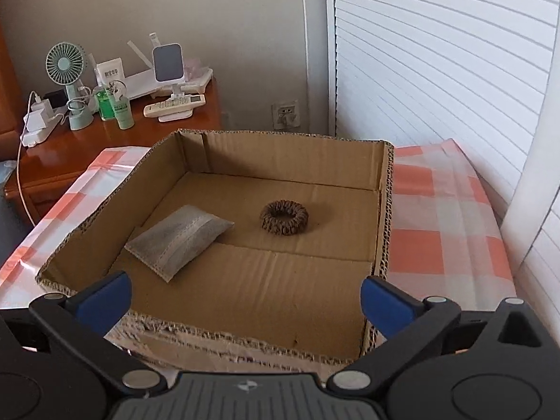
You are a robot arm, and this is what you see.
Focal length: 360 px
Was the camera aimed too far left to have the grey sachet located at (179, 241) centred?
no

To slide the grey sachet located at (179, 241) away from the brown scrunchie, which way should I push it, right or left, from the camera's view?
left

